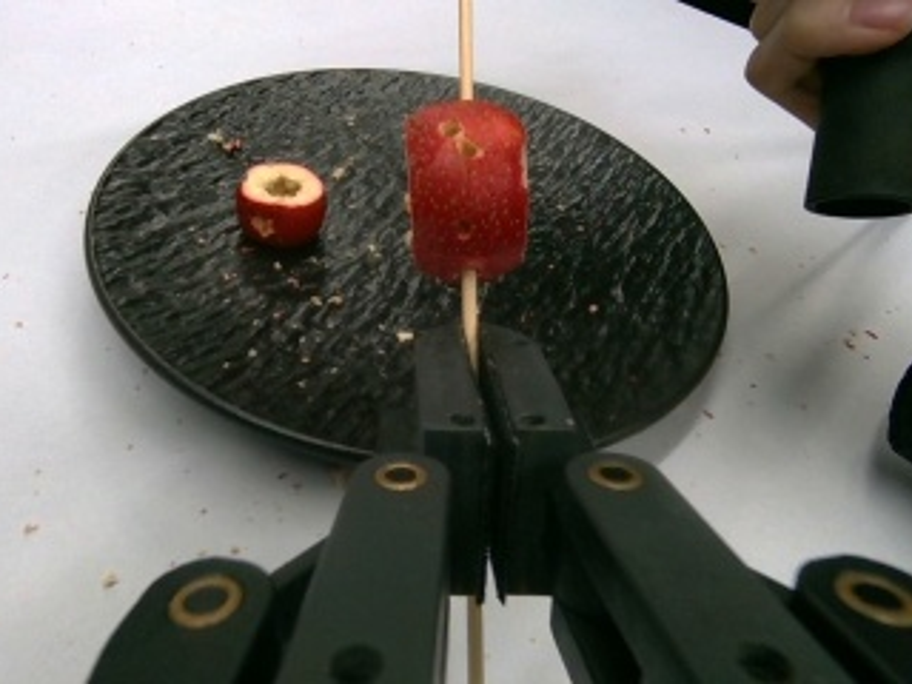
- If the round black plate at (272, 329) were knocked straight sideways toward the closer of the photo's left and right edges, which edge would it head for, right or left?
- left
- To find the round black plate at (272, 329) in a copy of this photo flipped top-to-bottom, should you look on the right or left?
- left
